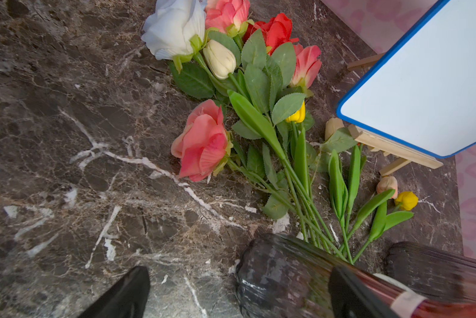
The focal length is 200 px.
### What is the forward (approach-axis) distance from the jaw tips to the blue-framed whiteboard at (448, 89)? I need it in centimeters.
About 19.0 cm

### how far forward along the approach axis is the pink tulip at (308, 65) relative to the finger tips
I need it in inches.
About 10.3 in

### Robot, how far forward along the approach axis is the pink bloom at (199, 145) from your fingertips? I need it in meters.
About 0.126 m

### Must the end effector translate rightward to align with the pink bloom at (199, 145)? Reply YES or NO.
NO

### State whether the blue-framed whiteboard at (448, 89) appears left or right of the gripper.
Right

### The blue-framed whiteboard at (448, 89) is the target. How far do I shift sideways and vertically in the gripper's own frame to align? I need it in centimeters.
Right by 25.0 cm, up by 5.1 cm

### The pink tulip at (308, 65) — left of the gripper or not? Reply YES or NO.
NO

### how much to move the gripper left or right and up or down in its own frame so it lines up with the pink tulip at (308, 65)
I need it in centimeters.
Right by 10.3 cm, up by 7.1 cm

